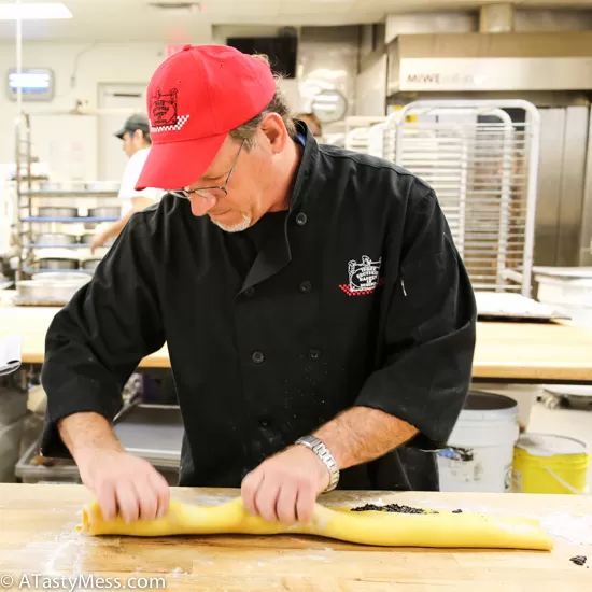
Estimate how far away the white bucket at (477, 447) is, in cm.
236.7
